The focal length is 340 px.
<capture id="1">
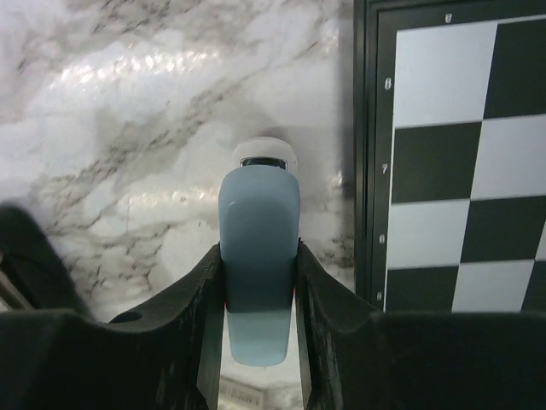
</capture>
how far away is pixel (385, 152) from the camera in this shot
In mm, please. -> 144 millimetres
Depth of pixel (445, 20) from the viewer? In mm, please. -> 121 millimetres
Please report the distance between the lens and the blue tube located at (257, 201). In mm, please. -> 115 millimetres
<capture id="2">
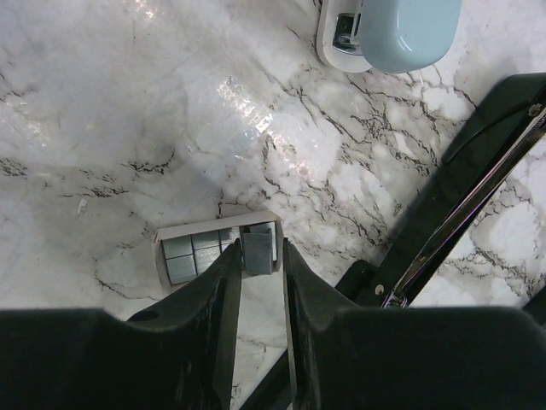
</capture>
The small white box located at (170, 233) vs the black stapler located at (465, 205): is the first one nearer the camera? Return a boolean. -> true
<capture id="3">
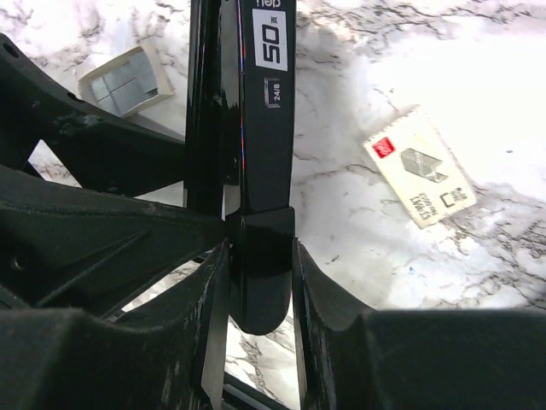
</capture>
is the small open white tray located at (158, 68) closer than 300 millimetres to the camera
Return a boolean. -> true
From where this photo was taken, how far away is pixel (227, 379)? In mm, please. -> 276 millimetres
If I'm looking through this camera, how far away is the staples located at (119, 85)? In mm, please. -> 208 millimetres
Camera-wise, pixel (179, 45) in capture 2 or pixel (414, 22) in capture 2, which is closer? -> pixel (414, 22) in capture 2
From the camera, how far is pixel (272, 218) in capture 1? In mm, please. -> 117 millimetres
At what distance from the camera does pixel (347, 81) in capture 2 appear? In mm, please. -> 155 millimetres
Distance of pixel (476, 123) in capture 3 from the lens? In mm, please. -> 162 millimetres
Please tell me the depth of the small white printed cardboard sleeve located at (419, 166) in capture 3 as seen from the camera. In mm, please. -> 161 millimetres
